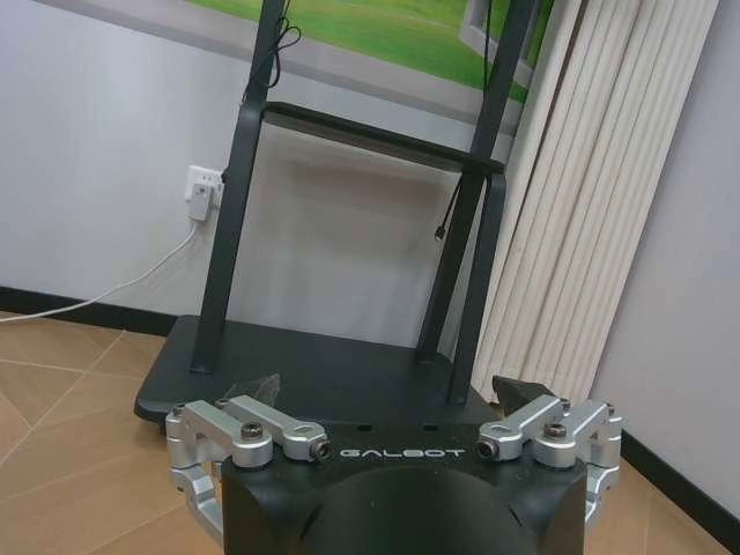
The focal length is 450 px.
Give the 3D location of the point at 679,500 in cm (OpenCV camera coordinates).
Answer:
(66.5, 46.3, 94.3)

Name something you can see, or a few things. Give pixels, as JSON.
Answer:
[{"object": "white cable", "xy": [105, 290]}]

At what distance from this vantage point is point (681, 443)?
3.189ft

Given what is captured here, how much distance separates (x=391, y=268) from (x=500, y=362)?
1.205ft

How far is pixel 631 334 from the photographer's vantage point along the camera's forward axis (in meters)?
1.144

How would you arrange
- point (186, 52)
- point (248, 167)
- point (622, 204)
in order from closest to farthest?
point (248, 167), point (186, 52), point (622, 204)

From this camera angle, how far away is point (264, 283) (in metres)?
1.159

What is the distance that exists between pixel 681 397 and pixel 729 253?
32.5 cm

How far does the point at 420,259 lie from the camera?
1.212 metres

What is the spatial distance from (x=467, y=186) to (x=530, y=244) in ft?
0.678

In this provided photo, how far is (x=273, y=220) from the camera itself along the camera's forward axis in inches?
44.27

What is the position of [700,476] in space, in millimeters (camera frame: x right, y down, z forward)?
(693, 405, 922)

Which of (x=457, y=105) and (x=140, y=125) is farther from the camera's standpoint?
(x=457, y=105)

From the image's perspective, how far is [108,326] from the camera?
1.116m

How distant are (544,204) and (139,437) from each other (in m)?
0.971

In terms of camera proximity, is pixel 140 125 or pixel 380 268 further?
pixel 380 268

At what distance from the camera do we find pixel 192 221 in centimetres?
109.1

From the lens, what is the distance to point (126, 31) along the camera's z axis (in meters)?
0.973
